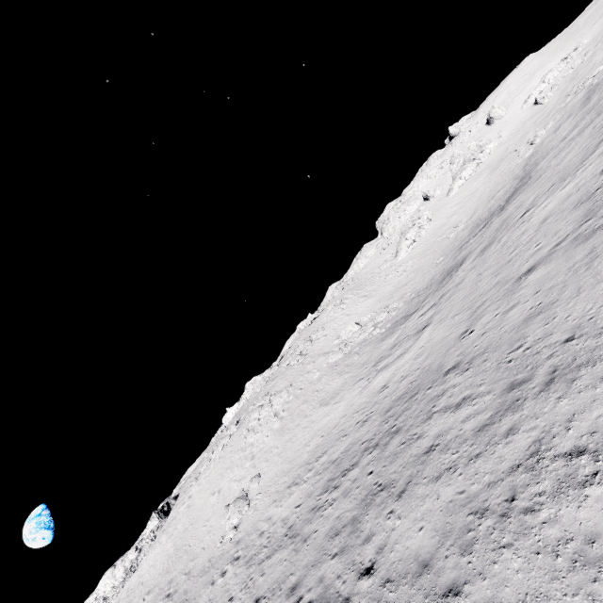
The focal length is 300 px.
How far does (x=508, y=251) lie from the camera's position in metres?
19.6

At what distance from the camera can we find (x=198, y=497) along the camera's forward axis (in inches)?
1329

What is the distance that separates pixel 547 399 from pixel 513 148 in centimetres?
5094

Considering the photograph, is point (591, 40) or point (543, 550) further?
point (591, 40)

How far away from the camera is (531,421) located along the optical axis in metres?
8.16

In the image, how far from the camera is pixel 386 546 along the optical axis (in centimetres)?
904

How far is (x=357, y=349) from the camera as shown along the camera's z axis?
32.0 meters

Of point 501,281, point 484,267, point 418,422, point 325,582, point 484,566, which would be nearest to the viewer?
point 484,566

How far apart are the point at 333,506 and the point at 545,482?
32.4 feet

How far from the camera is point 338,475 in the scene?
52.0 ft

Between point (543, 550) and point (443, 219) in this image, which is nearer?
point (543, 550)

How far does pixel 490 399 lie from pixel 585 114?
36429 millimetres

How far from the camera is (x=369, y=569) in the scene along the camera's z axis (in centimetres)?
892

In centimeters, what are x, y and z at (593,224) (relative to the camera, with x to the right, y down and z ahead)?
(1320, -348, 1365)

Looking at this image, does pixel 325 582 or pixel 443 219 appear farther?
pixel 443 219

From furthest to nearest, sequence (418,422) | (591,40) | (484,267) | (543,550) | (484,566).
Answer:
(591,40), (484,267), (418,422), (484,566), (543,550)

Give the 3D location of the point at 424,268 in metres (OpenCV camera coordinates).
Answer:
(15.68, -4.14, 38.44)

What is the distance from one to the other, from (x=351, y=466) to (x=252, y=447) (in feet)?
63.9

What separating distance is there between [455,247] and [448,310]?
18201 millimetres

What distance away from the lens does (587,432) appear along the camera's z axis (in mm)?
6750

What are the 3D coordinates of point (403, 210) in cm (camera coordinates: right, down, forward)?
(2215, -1970, 6531)

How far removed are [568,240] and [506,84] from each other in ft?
232

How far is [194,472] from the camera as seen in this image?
43.2 metres
